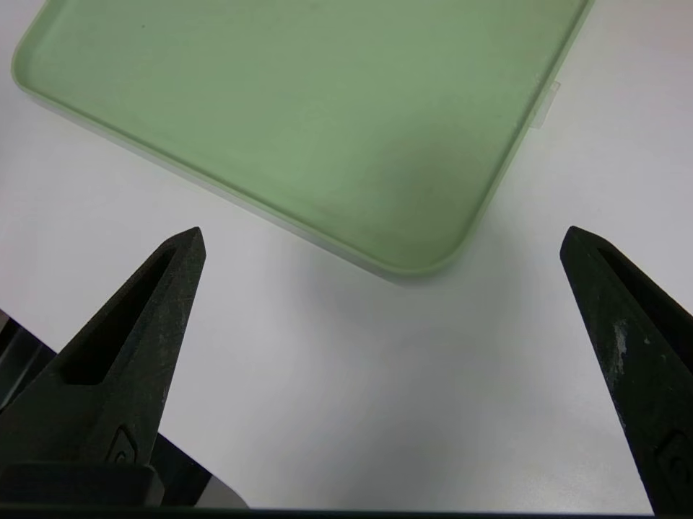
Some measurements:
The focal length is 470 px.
- the spot at pixel x=42, y=156 depth value: 34.5cm
- the spot at pixel x=465, y=458 vs the spot at pixel x=657, y=342 depth delta: 14.6cm
- less depth (the spot at pixel x=353, y=427 vs the spot at pixel x=14, y=375): the spot at pixel x=353, y=427
- camera depth of the spot at pixel x=233, y=263: 28.5cm
